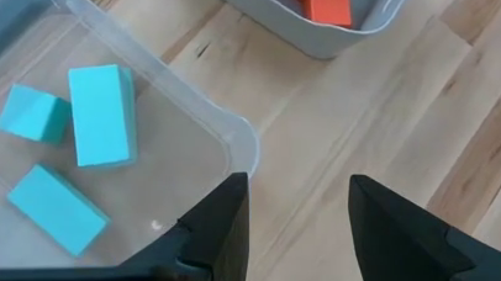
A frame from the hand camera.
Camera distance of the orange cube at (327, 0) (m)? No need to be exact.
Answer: Looks like 0.29 metres.
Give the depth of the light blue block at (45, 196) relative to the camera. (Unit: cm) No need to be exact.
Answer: 26 centimetres or so.
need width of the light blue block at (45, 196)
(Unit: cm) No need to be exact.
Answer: Best guess: 3 centimetres.
